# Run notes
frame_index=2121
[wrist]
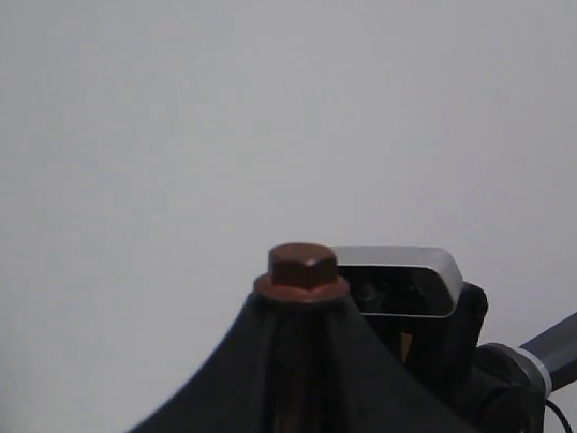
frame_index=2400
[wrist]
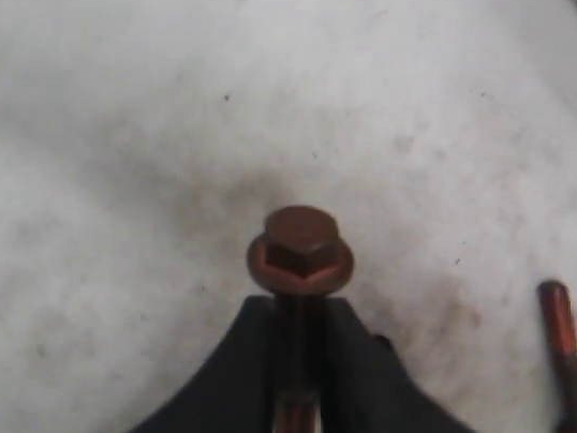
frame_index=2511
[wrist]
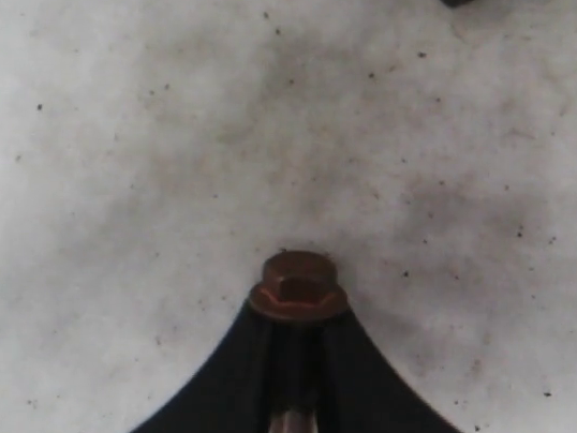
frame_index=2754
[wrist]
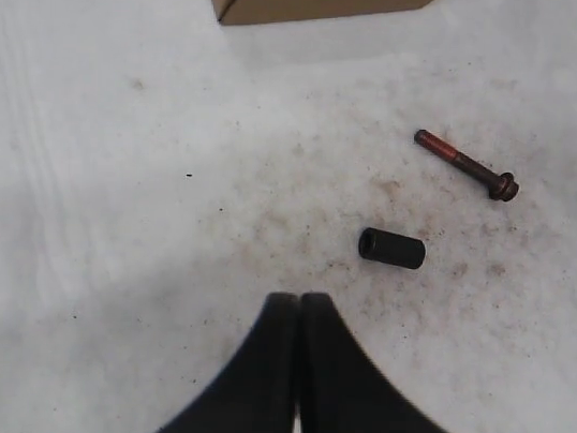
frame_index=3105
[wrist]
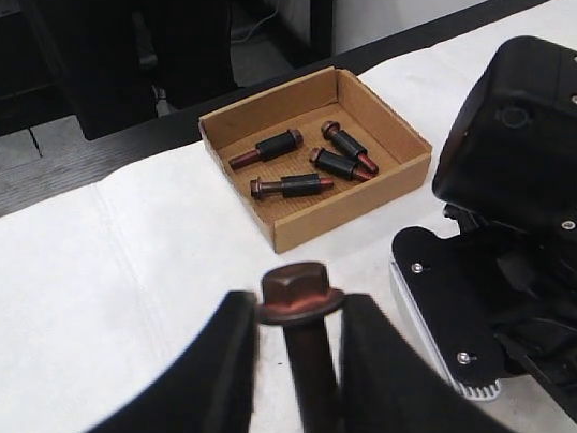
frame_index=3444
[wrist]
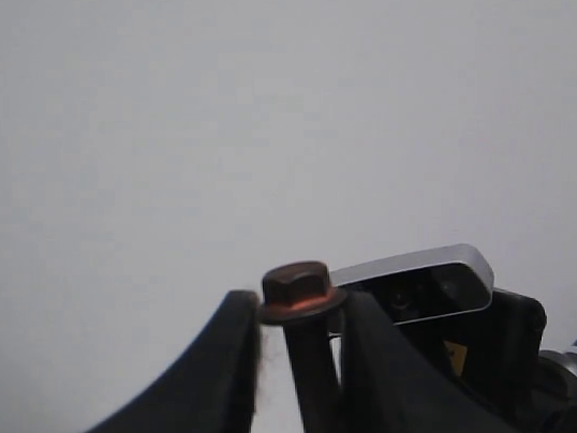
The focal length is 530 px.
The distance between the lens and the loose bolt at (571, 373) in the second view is 0.197 m.
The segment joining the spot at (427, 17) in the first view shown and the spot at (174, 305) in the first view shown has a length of 0.454 m.
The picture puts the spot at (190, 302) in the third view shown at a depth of 0.120 m.
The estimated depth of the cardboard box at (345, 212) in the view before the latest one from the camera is 0.435 m.
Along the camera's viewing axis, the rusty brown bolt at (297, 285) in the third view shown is 0.108 m out.
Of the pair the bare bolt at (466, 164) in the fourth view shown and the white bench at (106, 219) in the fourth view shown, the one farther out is the bare bolt.
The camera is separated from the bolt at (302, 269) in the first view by 0.107 m.
